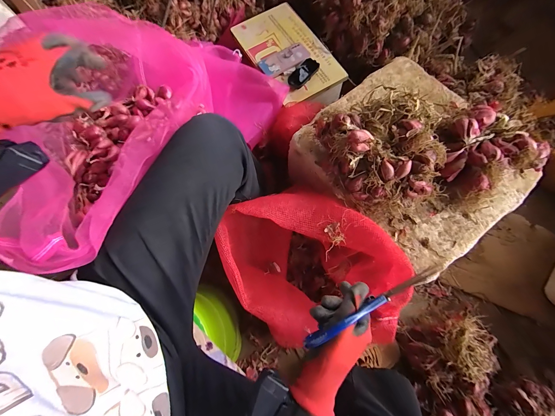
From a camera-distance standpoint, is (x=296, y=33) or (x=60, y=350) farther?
(x=296, y=33)

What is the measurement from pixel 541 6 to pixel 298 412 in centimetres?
196.4

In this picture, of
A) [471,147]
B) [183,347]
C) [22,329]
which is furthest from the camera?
[471,147]

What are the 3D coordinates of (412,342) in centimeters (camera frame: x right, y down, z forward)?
(39.0, 39.0, 72.0)

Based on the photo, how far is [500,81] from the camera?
29.21 inches

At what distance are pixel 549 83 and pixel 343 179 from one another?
1.542 m

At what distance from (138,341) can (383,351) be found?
0.678 metres

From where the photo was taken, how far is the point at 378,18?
31.64 inches

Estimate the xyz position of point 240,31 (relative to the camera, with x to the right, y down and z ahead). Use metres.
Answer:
(-0.132, -0.638, 0.900)

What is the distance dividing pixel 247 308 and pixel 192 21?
39.64 inches

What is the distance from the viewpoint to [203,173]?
1.263 ft

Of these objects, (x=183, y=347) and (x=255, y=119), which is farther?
(x=255, y=119)

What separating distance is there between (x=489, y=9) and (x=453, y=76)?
92.4 centimetres

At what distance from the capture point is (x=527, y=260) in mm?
800

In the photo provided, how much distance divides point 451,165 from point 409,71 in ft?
1.016

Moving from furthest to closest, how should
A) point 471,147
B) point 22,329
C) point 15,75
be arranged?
point 471,147 > point 15,75 > point 22,329

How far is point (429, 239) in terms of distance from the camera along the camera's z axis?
0.525 m

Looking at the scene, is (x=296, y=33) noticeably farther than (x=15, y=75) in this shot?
Yes

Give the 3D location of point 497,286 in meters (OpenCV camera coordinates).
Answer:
(0.685, 0.244, 0.774)

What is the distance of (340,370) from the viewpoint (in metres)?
0.301

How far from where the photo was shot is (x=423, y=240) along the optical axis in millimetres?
526

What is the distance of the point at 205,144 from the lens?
1.247 feet

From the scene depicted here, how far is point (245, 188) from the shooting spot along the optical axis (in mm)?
506
